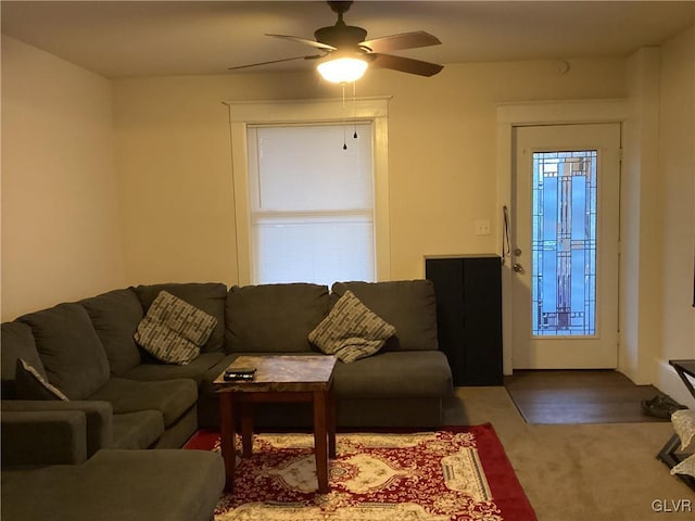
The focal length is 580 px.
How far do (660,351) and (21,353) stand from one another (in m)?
4.23

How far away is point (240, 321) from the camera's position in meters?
4.22

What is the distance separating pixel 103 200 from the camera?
4637mm

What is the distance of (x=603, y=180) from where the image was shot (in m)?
4.66

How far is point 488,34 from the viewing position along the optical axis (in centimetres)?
382

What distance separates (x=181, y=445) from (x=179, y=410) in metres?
0.28

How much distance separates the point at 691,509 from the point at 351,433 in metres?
1.82

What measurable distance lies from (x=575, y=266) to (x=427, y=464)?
2.37 metres

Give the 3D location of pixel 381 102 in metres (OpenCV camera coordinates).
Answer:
(0.27, -1.27, 4.67)

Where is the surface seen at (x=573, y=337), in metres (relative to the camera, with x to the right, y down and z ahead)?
(1.87, 0.63, 4.81)

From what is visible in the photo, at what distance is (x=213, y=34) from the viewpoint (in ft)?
12.0

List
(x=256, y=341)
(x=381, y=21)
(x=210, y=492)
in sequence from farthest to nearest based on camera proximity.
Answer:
(x=256, y=341), (x=381, y=21), (x=210, y=492)

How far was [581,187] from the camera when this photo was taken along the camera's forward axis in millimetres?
4688

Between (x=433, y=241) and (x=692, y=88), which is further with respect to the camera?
(x=433, y=241)

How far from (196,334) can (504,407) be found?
220 centimetres

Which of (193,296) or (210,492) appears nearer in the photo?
(210,492)

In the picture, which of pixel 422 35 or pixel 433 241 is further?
pixel 433 241

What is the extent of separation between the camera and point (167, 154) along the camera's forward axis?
15.9 ft

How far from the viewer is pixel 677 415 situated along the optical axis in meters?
2.94

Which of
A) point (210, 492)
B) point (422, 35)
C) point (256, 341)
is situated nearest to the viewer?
point (210, 492)

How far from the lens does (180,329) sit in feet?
13.2

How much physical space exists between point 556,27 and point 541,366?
266cm

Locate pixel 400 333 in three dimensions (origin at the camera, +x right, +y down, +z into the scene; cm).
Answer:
(37, 52, 410)
